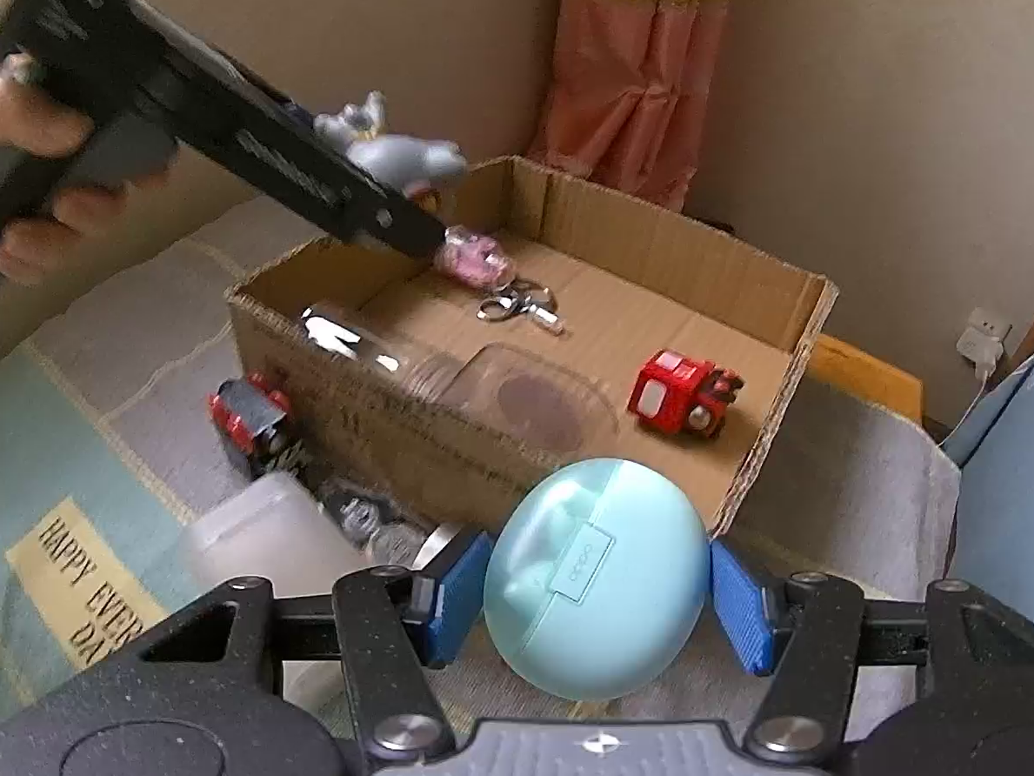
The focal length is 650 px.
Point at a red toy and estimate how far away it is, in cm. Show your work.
Pixel: (677, 392)
Edge pixels: (639, 372), (725, 415)
Apparent span = √((725 - 639)² + (415 - 372)²) = 96 px
Real span ≈ 4.9 cm
Distance from the camera = focal length · real span / apparent span = 650 · 4.9 / 96 = 33.2 cm
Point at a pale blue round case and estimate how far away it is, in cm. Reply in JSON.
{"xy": [596, 589], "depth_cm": 12.7}
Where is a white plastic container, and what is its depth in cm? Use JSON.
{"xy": [272, 530], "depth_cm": 23.1}
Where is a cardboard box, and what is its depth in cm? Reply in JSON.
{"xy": [644, 278], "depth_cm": 45.6}
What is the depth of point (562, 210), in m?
0.454
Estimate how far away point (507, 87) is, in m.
0.875
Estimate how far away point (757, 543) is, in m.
0.327
